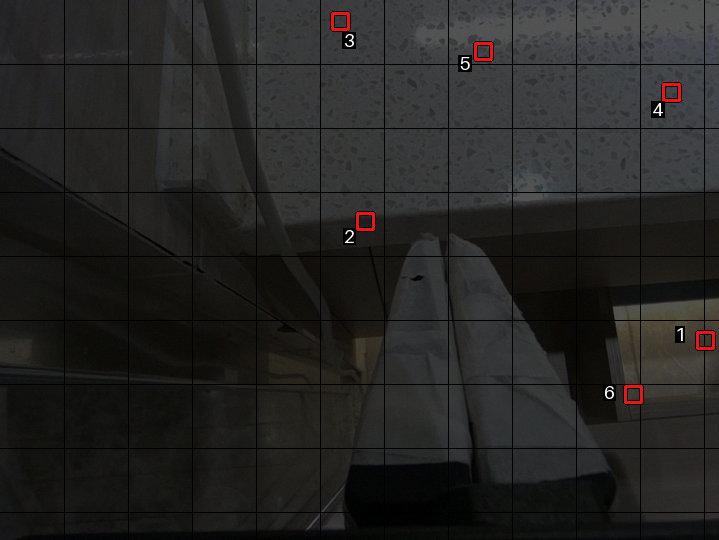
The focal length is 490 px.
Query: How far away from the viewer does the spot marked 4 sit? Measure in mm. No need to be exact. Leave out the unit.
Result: 164
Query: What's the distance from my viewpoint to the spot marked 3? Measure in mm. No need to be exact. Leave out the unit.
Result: 178
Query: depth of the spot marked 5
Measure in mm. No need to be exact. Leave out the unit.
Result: 172
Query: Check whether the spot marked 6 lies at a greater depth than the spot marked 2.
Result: yes
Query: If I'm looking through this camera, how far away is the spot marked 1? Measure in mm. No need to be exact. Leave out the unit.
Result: 624
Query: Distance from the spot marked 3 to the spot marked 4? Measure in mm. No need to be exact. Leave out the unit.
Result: 122
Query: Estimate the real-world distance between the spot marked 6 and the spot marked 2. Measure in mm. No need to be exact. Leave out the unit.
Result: 604
